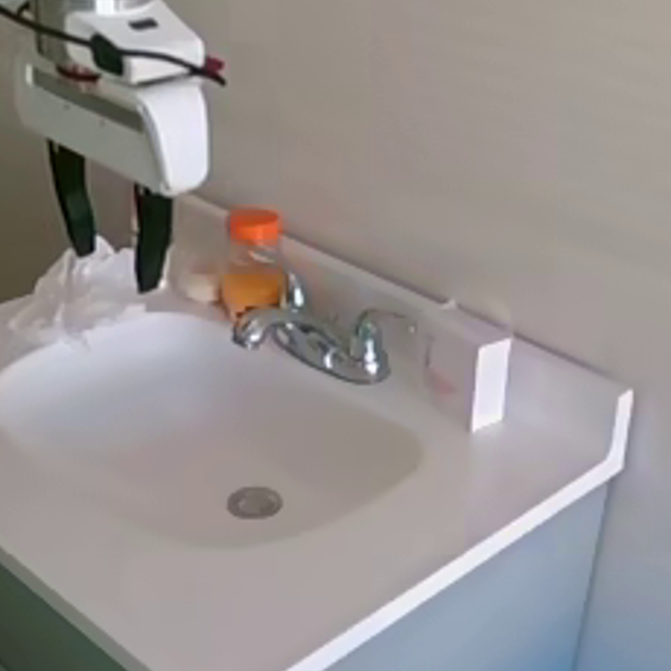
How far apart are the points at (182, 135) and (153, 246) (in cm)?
10.9
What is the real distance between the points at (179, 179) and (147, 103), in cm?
5.6
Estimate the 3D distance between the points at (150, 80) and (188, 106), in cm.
3.0
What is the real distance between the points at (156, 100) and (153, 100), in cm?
0.2
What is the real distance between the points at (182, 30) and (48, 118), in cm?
15.1
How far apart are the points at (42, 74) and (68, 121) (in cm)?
4.3
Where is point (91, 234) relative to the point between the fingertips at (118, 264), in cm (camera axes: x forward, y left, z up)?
1.8, 2.6, 2.8
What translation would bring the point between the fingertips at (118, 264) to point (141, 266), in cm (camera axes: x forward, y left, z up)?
-4.3, -2.8, -1.1
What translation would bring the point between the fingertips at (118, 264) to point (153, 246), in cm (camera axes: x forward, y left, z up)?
-5.0, -3.8, 0.3
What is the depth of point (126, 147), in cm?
83.1
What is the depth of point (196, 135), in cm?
81.3
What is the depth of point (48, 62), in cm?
85.7
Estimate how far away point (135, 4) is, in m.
0.792
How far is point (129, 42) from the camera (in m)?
0.771
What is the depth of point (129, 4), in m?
0.789
